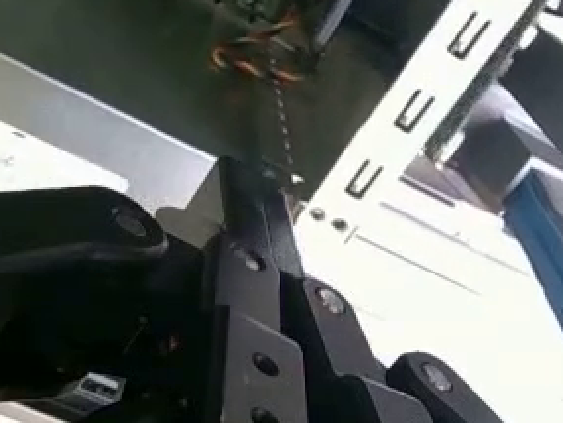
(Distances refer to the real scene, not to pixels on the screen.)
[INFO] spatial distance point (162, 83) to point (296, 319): 14.2 centimetres
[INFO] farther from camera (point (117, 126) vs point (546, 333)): point (546, 333)
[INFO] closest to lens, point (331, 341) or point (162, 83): point (331, 341)
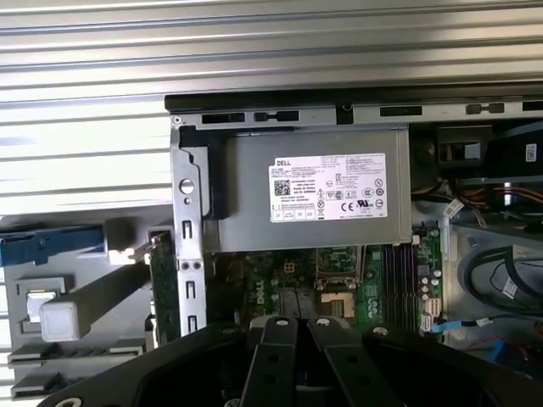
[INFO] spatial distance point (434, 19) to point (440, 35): 1.9 centimetres
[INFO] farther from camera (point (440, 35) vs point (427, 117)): point (440, 35)
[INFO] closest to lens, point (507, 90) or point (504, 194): point (507, 90)
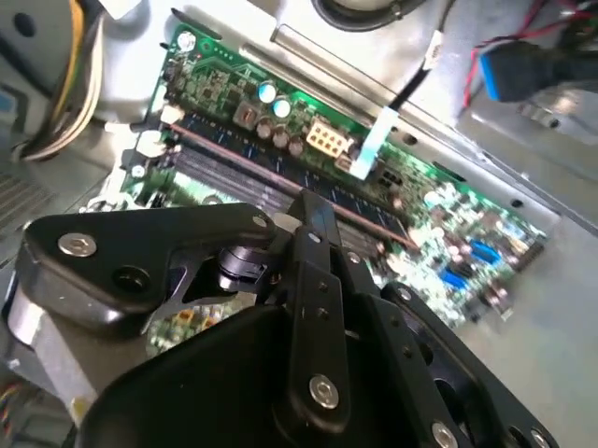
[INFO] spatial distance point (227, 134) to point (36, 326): 12.7 centimetres
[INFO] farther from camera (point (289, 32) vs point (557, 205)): point (289, 32)
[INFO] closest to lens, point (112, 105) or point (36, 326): point (36, 326)
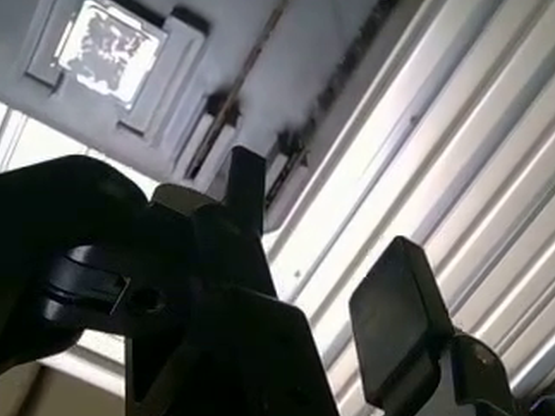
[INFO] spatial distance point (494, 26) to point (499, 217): 9.4 centimetres
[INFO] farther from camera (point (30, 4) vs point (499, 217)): point (499, 217)
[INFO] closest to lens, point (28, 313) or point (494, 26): point (28, 313)
